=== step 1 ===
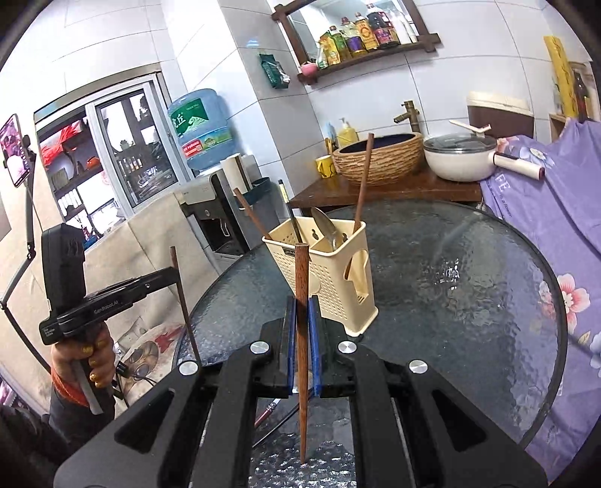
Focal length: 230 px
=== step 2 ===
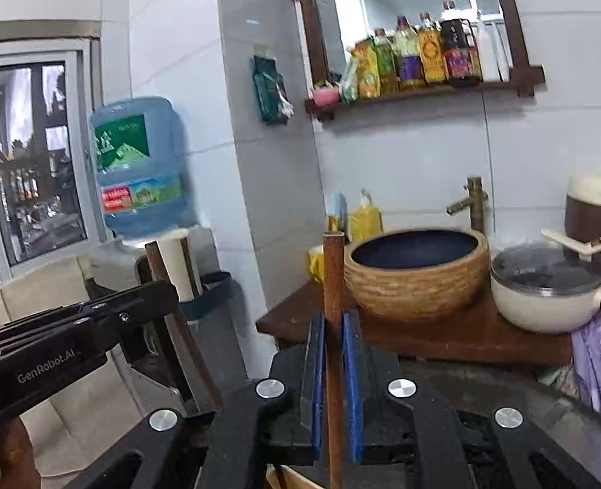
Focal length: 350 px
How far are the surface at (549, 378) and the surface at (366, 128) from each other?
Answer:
approximately 0.924 metres
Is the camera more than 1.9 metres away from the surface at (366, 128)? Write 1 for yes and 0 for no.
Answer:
0
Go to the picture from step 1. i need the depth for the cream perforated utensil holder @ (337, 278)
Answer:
approximately 0.263 metres
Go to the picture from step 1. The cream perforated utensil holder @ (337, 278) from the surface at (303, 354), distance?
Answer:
approximately 0.151 metres
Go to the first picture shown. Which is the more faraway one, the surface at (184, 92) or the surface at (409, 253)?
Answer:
the surface at (184, 92)
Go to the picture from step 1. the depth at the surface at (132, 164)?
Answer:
approximately 0.974 metres
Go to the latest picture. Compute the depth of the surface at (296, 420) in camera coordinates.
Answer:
approximately 0.073 metres
